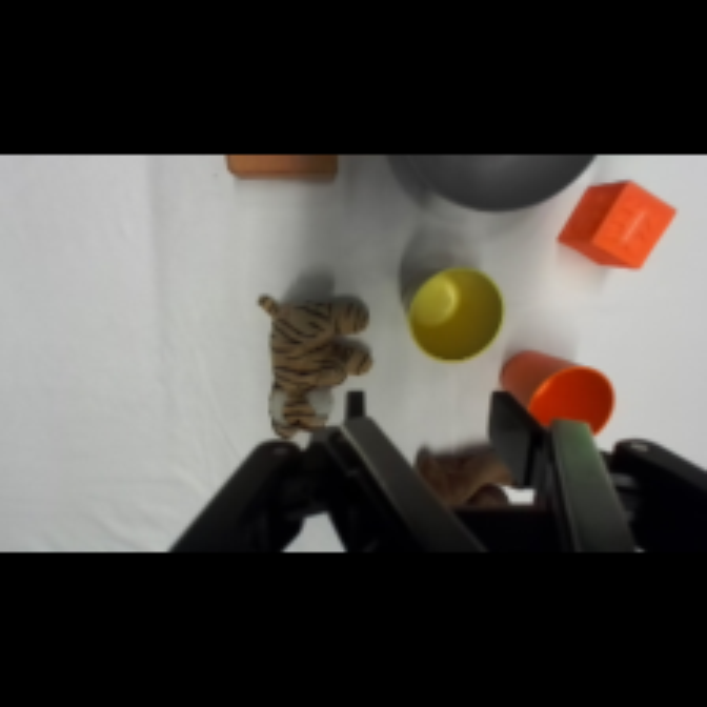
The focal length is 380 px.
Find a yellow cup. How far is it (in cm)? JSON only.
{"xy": [456, 314], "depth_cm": 39.2}
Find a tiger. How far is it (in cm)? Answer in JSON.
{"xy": [307, 348], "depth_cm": 33.8}
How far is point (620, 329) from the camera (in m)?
0.420
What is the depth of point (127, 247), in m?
0.359
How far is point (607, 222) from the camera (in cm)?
33.4
